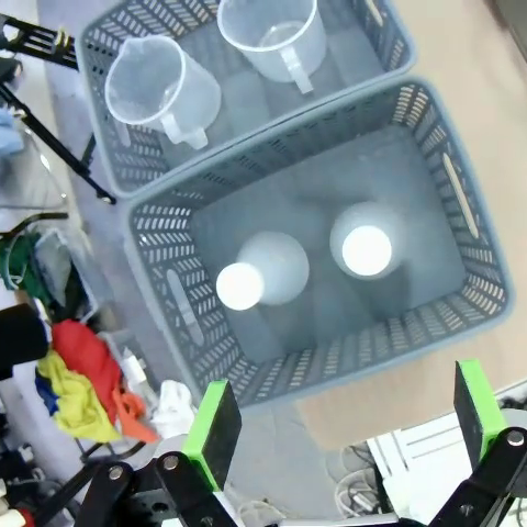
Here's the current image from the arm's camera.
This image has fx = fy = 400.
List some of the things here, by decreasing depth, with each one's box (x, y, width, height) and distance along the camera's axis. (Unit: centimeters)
1. black cable: [349, 446, 26, 21], 142.1 cm
2. orange cloth: [112, 385, 47, 59], 133.4 cm
3. red cloth: [52, 321, 69, 103], 131.6 cm
4. blue cloth: [35, 369, 24, 47], 131.4 cm
5. yellow cloth: [37, 350, 84, 92], 126.8 cm
6. gray plastic basket: [123, 78, 390, 328], 42.3 cm
7. clear plastic measuring cup: [217, 0, 109, 93], 42.1 cm
8. gray plastic basket: [76, 0, 338, 198], 41.1 cm
9. clear plastic measuring cup: [105, 35, 117, 114], 39.7 cm
10. white bottle: [216, 232, 94, 79], 35.3 cm
11. white bottle: [330, 202, 75, 78], 30.5 cm

